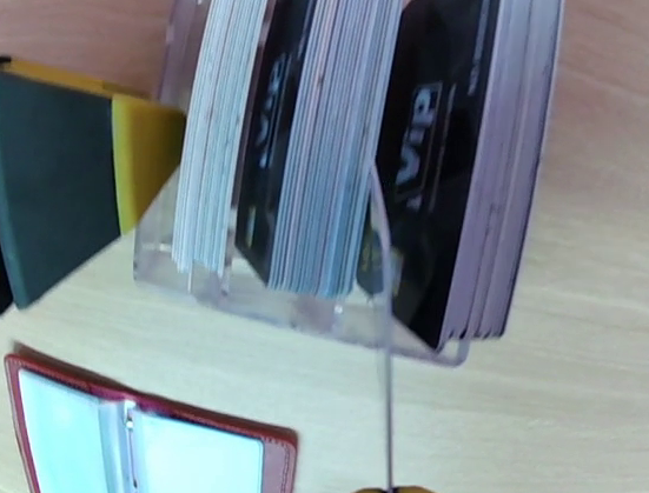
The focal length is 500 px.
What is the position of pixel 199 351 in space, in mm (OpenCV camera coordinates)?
(-52, 42, 197)

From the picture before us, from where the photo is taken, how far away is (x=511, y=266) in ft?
0.318

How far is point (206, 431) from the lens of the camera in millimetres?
196

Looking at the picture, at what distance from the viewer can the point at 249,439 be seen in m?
0.195

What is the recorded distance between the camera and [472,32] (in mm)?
97

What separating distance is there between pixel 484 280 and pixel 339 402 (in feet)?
0.372

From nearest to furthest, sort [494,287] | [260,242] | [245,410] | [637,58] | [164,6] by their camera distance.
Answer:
[494,287]
[260,242]
[637,58]
[164,6]
[245,410]

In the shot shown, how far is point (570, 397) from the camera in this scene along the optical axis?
180 mm

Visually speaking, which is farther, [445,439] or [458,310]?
[445,439]

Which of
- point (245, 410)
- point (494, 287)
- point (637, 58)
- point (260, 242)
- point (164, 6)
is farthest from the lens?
point (245, 410)

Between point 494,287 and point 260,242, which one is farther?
point 260,242

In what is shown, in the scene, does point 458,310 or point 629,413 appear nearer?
point 458,310

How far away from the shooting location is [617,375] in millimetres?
176

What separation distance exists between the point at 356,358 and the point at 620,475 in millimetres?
141

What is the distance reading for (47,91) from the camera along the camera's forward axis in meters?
0.094

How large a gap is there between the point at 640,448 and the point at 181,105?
0.249 m

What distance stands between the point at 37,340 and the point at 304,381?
0.449 feet

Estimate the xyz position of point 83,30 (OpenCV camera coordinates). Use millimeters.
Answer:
(-110, -95, 182)

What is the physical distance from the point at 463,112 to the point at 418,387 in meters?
0.123

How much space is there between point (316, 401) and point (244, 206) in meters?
0.095

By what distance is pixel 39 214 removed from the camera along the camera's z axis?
0.340 ft

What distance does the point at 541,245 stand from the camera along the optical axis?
0.567ft

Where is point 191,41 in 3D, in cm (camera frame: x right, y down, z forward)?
(-5.4, -8.0, 17.7)
